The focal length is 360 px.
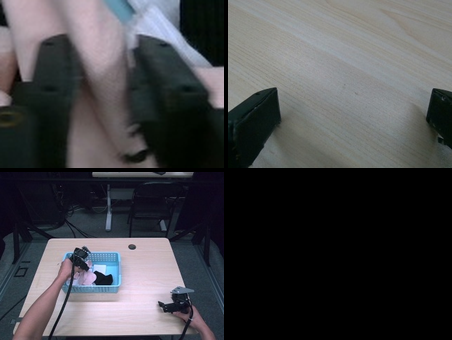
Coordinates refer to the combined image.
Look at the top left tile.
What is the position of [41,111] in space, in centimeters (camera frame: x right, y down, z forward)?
(-1.5, 0.6, 7.6)

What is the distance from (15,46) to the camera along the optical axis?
109 mm

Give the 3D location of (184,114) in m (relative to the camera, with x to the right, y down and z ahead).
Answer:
(0.015, 0.006, 0.079)

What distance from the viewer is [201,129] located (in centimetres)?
7.9

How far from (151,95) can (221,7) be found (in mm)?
58

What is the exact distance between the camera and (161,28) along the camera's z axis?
0.100m

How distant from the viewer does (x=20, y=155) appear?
61 mm

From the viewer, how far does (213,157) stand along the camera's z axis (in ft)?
0.240

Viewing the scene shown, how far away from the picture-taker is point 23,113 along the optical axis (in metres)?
0.072

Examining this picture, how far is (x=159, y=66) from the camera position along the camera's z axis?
89mm

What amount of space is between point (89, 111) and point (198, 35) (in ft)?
0.165

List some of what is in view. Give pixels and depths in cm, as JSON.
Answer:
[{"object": "pale pink sock", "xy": [74, 15], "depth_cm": 10.0}]

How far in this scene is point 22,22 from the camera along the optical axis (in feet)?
0.356
